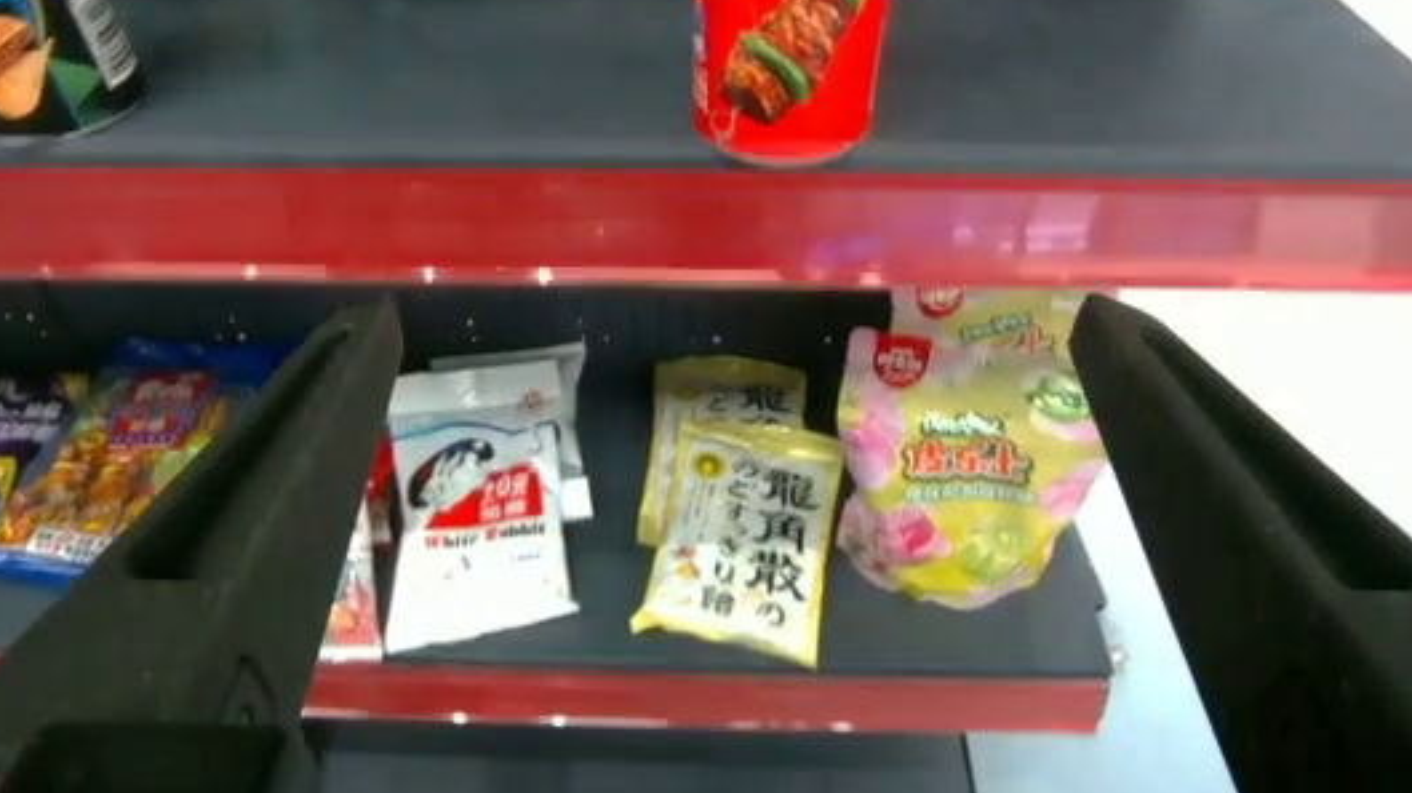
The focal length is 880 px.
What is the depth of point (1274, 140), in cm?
30.5
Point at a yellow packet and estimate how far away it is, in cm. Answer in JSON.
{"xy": [740, 556], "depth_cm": 63.0}
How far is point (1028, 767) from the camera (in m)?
1.066
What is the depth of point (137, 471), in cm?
68.4
